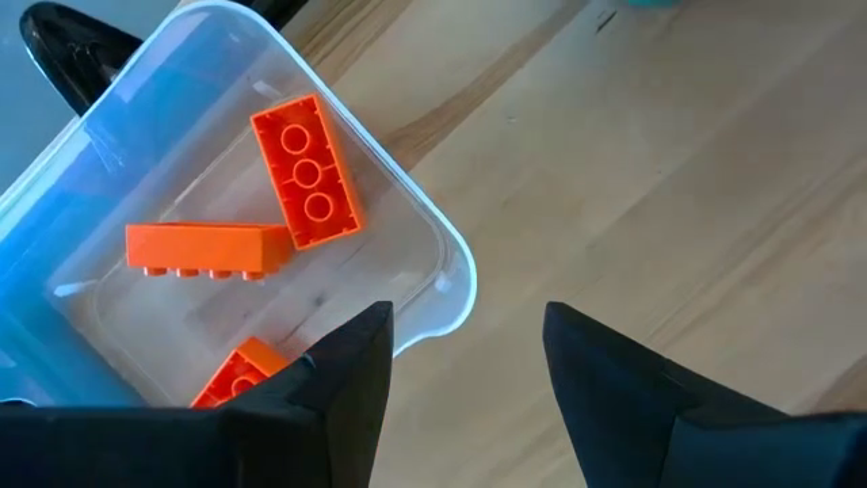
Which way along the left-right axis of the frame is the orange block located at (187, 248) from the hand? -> left
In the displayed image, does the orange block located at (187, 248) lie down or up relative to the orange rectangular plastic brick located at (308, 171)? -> down
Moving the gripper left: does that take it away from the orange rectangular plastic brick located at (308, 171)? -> no
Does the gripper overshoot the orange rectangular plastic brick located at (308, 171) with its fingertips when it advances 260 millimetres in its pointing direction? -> yes
